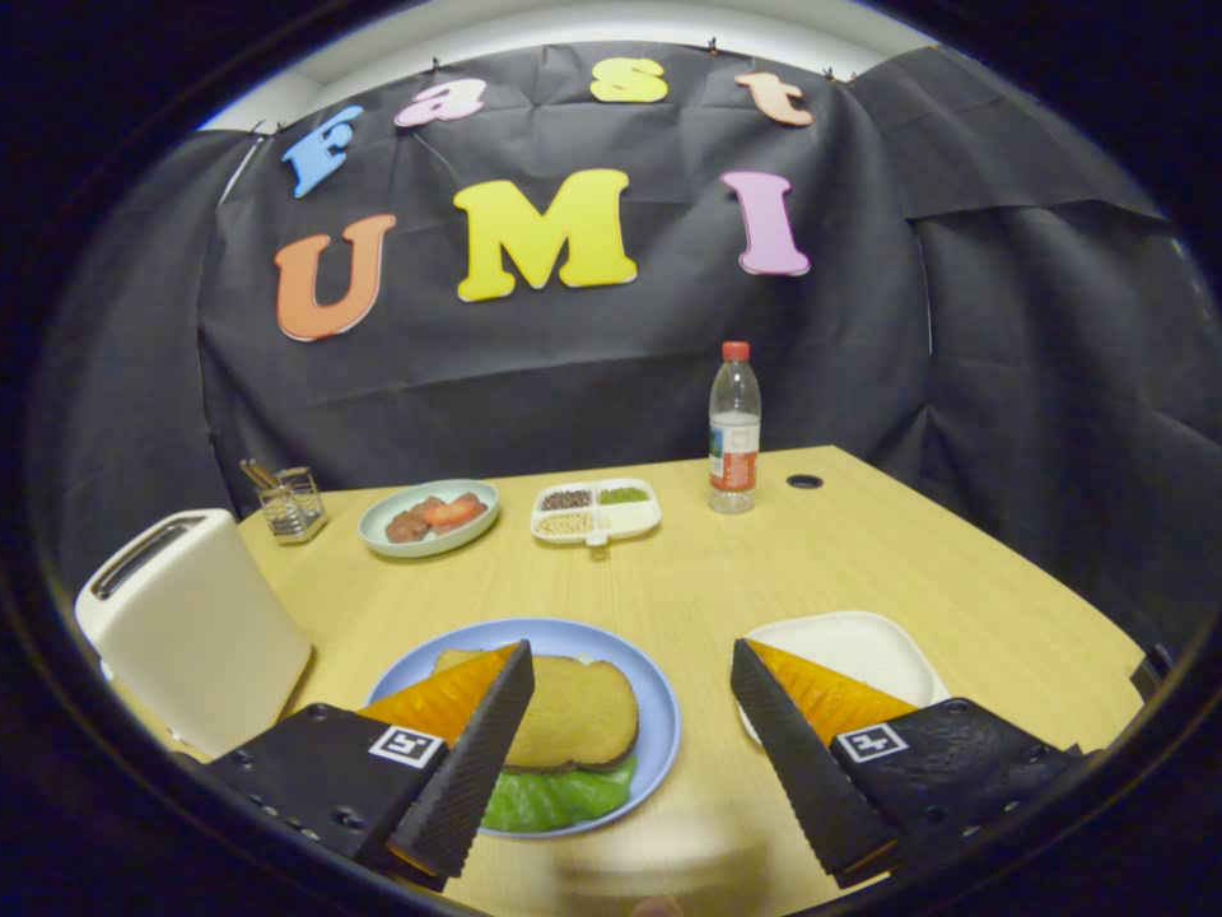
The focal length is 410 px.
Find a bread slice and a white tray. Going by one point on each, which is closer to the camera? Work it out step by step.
Bread slice: pixel (578, 727), depth: about 17.6 cm
White tray: pixel (618, 520), depth: about 49.9 cm
Compare the depths: 17.6 < 49.9
Closer to the camera: bread slice
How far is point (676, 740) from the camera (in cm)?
17.8
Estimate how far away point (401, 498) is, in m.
0.555
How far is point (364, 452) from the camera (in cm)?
71.7
